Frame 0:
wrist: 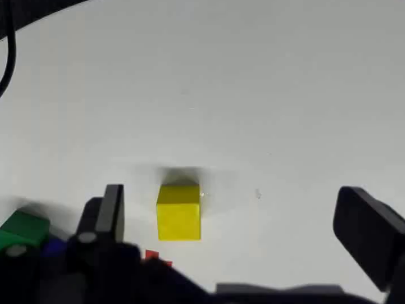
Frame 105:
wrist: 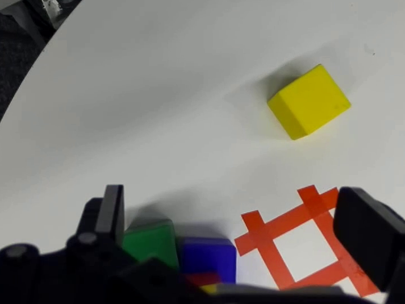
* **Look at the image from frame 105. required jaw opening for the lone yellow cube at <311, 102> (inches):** 2.6
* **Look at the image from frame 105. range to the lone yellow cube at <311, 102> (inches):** 14.2
